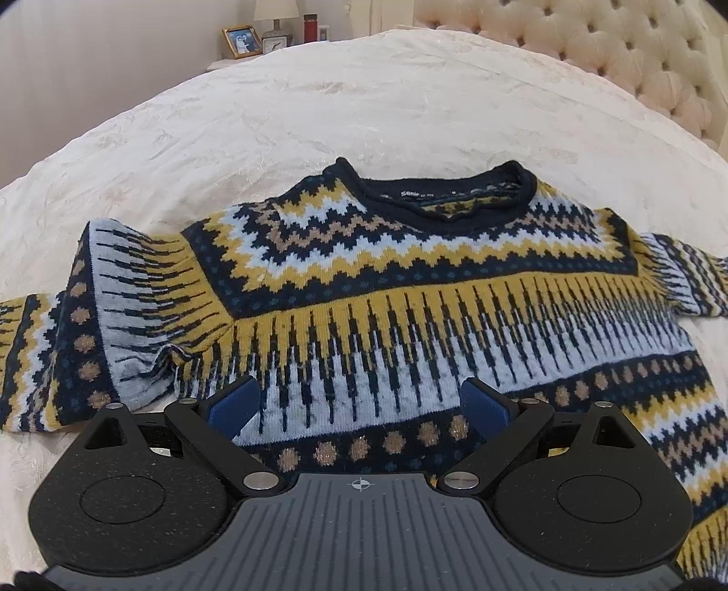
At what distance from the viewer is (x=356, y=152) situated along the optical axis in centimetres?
29.5

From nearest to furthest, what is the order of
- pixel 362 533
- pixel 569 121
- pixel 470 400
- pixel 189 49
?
pixel 362 533 → pixel 470 400 → pixel 569 121 → pixel 189 49

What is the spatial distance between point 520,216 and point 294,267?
181 mm

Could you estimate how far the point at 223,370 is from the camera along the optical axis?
16.7 centimetres

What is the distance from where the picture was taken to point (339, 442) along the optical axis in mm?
147

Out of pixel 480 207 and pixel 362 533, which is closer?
pixel 362 533

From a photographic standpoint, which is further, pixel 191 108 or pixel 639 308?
pixel 191 108

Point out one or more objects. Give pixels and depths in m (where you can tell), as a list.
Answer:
- tufted headboard (592, 50)
- red bottle (310, 26): 0.967 m
- cream bedspread (318, 113): 0.356 m
- patterned knit sweater (409, 290): 0.202 m
- small clock (274, 42): 0.991 m

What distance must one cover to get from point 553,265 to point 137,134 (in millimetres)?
486

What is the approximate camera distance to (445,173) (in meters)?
0.28

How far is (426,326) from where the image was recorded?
7.40 inches

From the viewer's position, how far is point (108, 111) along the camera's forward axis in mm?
746

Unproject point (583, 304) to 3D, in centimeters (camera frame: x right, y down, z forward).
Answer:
(15.4, -0.1, 19.5)

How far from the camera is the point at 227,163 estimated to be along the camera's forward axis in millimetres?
278

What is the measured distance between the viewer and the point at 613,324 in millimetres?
183

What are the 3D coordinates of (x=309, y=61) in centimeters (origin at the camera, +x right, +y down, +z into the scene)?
(-8.8, -44.9, 50.0)

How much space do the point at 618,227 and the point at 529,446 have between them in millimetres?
282

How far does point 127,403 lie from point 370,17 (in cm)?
137.6
